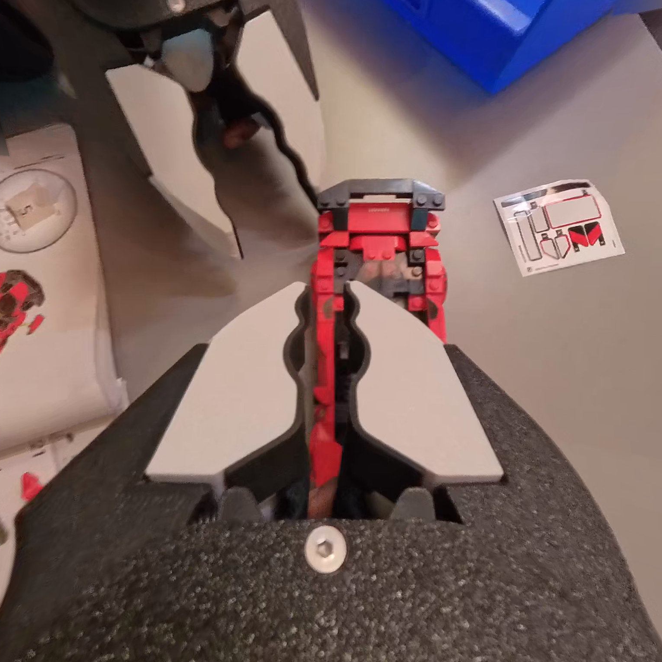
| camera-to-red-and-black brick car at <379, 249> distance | 18 cm |
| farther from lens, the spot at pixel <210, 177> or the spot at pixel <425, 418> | the spot at pixel <210, 177> |
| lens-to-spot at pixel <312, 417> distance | 19 cm |
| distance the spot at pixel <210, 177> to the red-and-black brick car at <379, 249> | 9 cm |
